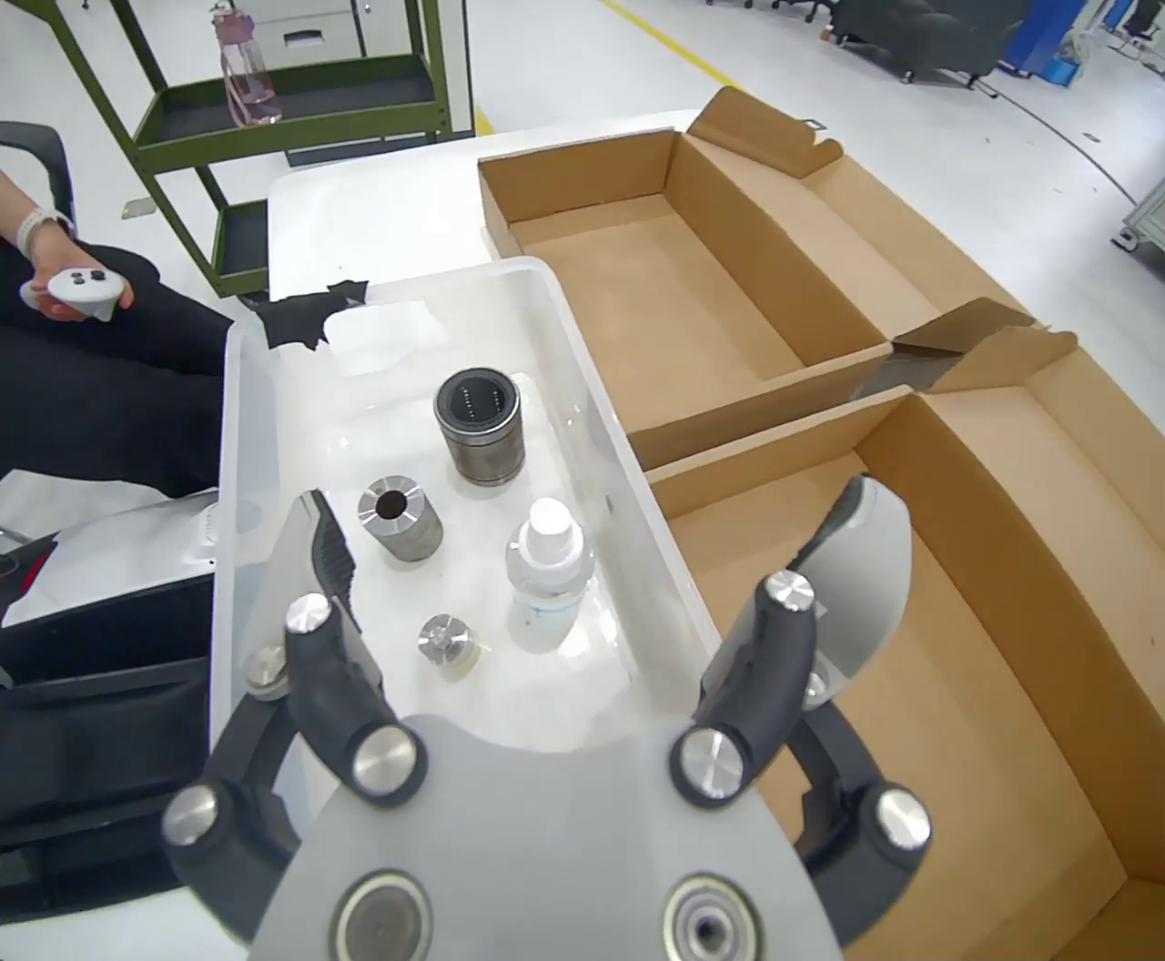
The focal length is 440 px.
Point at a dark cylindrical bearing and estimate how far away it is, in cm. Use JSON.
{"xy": [479, 426], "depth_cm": 25.1}
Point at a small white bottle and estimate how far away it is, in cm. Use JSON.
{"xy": [545, 573], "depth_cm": 17.0}
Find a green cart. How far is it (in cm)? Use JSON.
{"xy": [271, 93], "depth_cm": 88.7}
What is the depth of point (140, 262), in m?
0.594
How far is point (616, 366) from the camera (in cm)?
35.8
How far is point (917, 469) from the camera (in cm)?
27.9
